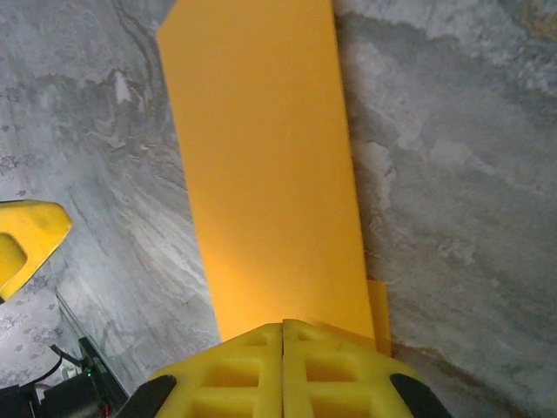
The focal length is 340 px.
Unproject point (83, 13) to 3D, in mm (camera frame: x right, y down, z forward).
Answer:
(-123, -123, 211)

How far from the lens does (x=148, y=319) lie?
25.3 centimetres

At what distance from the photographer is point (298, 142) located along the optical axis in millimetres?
98

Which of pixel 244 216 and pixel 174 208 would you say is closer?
pixel 244 216

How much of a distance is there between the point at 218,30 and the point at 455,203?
9.4cm

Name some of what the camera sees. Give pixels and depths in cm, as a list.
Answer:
- paper (265,165): 11.1 cm

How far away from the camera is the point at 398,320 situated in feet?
0.293

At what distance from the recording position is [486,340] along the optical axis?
0.241ft

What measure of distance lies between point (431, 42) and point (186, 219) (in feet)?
0.432

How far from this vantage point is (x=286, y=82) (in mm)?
96

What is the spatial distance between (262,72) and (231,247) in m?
0.069

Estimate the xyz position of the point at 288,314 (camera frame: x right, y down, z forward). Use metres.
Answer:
(0.003, 0.037, 0.118)

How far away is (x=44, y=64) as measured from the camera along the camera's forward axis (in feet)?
1.040

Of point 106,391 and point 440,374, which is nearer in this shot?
point 440,374

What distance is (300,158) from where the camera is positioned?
0.326 feet

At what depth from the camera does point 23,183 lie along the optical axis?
0.616 m

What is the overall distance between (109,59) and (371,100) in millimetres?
178
